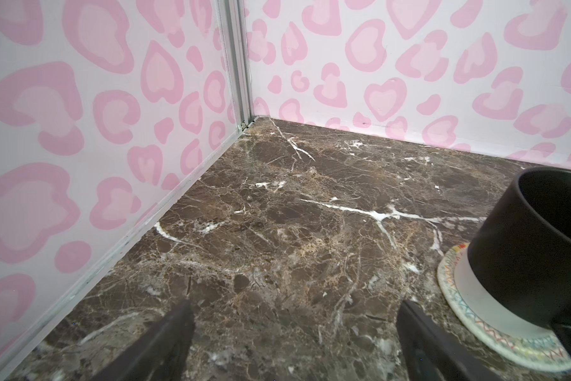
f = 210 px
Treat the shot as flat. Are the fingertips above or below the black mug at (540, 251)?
below

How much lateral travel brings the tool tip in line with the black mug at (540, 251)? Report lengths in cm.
right: 15.1 cm

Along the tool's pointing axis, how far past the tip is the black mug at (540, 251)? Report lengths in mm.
36 mm

